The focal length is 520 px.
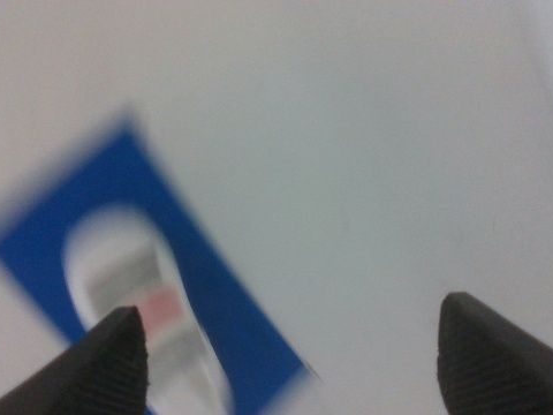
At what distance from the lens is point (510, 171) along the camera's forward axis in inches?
17.85

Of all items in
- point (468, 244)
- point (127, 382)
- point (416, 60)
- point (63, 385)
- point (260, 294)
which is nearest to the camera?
point (63, 385)

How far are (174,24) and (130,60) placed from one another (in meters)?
0.034

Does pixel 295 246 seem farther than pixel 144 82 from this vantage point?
Yes

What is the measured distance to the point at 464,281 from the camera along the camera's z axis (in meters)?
0.439

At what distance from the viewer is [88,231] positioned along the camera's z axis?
0.305 m

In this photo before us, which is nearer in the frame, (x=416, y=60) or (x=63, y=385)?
(x=63, y=385)

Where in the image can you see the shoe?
[144, 311]

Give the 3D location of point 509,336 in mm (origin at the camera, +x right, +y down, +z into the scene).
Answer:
(43, 23, 95)

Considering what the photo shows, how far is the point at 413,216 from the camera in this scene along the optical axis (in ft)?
1.330

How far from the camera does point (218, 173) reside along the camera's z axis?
0.333 m

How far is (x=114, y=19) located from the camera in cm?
29.6

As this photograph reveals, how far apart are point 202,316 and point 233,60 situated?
0.164 metres

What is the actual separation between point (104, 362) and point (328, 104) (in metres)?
0.295

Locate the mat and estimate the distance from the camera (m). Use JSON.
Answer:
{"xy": [202, 277], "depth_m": 0.334}

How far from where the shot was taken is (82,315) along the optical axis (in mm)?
309

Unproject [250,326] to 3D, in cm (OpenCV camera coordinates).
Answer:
(-1.7, 8.0, 35.0)

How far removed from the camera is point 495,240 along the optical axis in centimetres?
45.3

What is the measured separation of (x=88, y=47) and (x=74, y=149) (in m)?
0.057
